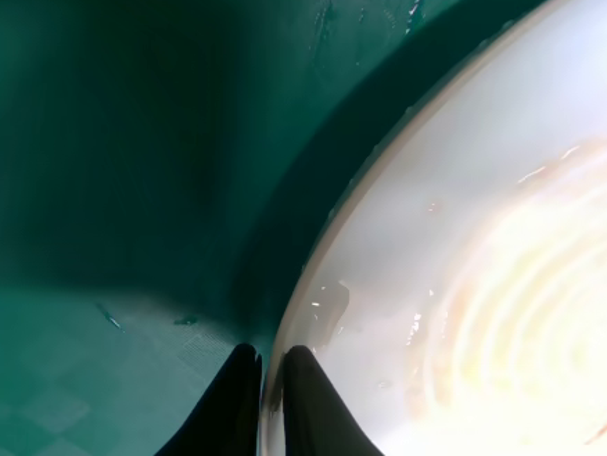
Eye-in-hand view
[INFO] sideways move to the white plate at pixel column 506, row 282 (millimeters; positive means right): +53
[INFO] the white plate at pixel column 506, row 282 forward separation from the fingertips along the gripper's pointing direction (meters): 0.011
